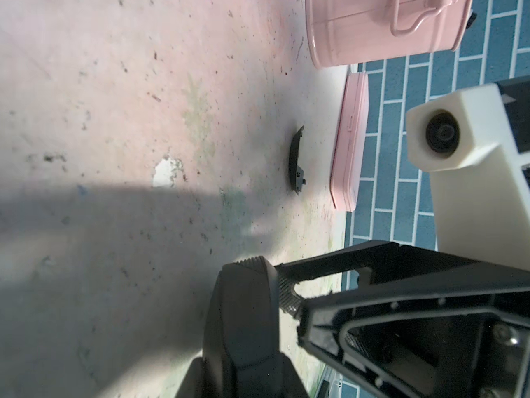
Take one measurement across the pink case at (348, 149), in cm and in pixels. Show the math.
Physical span ≈ 19.6 cm
Opposite edges: (341, 210), (358, 73)
Span in the image = sqrt((358 - 341)^2 + (210 - 73)^2) = 138 px
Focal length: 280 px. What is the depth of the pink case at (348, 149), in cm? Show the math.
Depth = focal length * physical span / span in the image = 280 * 19.6 / 138 = 39.8 cm
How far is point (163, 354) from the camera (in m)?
0.11
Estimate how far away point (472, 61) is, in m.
0.50
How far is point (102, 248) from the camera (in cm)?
8.3
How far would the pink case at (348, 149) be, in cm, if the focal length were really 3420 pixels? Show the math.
Depth = focal length * physical span / span in the image = 3420 * 19.6 / 138 = 485.7 cm
